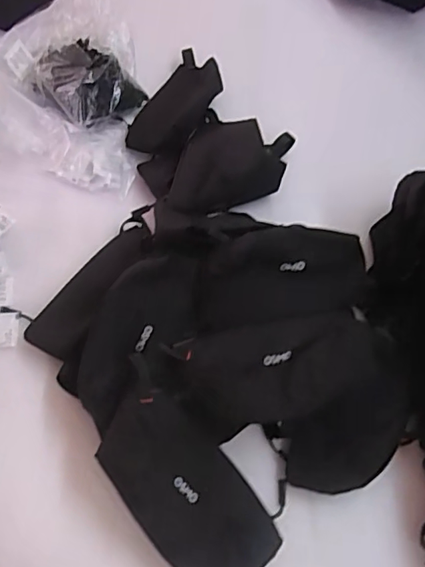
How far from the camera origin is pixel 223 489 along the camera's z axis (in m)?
0.49

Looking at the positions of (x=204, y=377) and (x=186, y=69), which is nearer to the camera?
(x=204, y=377)

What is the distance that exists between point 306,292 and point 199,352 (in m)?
0.13

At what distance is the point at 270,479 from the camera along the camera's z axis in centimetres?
54.1

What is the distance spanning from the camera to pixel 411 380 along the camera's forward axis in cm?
62.1

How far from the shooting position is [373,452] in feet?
1.80

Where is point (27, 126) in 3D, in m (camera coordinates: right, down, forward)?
(-0.234, -0.199, 0.614)

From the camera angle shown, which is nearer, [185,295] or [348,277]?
[185,295]

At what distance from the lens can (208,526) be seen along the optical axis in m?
0.48

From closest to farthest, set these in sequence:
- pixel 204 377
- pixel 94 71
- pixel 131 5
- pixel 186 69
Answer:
1. pixel 204 377
2. pixel 94 71
3. pixel 186 69
4. pixel 131 5

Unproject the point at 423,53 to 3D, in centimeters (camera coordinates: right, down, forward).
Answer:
(34.5, -39.4, 95.0)

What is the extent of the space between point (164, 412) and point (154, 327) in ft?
0.26

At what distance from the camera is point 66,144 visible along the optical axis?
25.09 inches

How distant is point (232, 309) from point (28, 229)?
279 millimetres

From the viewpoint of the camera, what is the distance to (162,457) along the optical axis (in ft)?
1.57

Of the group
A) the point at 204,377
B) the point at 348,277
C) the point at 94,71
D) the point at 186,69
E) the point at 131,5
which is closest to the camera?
the point at 204,377

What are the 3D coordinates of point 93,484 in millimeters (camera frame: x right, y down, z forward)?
(-118, 190, 495)

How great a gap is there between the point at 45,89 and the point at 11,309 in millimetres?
308

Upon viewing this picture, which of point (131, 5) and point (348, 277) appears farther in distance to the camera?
point (131, 5)

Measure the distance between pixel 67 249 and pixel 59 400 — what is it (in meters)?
0.18

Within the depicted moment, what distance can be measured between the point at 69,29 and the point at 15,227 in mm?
312

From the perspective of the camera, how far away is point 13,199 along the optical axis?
0.62 metres

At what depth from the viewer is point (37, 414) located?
514 mm
